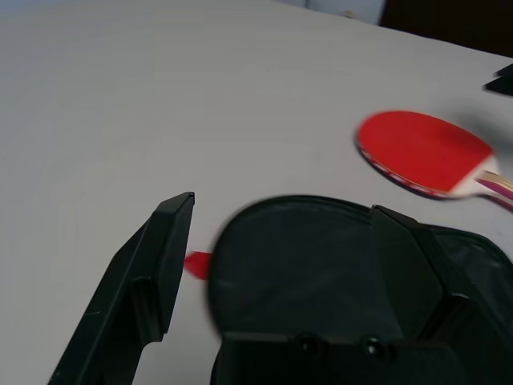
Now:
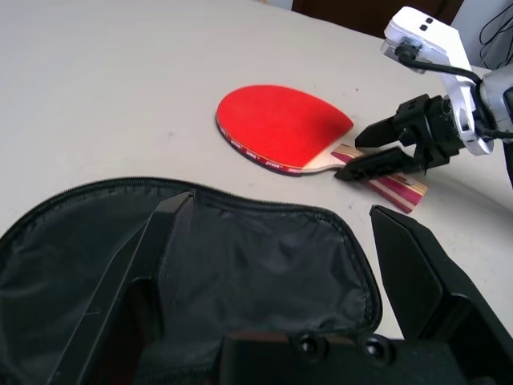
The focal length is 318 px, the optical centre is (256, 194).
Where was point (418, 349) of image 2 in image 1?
on the gripper
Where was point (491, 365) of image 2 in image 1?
on the gripper
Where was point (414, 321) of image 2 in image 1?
on the gripper
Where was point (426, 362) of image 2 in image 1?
on the gripper
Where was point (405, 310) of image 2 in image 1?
on the gripper
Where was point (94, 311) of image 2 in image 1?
on the gripper
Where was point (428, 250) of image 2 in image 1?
on the gripper
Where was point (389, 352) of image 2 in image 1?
on the gripper
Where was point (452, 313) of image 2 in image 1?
on the gripper
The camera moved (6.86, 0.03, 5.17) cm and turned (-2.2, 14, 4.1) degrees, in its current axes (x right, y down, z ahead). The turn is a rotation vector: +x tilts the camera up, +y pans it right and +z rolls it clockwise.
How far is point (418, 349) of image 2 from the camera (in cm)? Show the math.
In image 1: it moves with the camera, so can't triangulate
Depth by eye ≈ 6.0 cm
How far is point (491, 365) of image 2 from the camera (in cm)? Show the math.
In image 1: it moves with the camera, so can't triangulate
Depth by eye ≈ 7.1 cm
